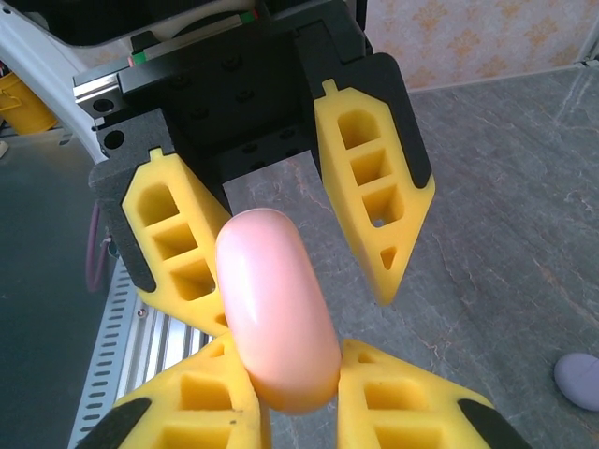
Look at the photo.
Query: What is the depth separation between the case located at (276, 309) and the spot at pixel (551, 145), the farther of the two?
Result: 464 millimetres
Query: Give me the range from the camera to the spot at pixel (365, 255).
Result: 106 millimetres
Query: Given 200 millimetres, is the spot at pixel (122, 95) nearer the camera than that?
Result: yes
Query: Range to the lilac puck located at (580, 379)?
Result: 332 millimetres
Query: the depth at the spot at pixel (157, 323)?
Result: 439 millimetres
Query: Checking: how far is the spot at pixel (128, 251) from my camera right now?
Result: 101 millimetres
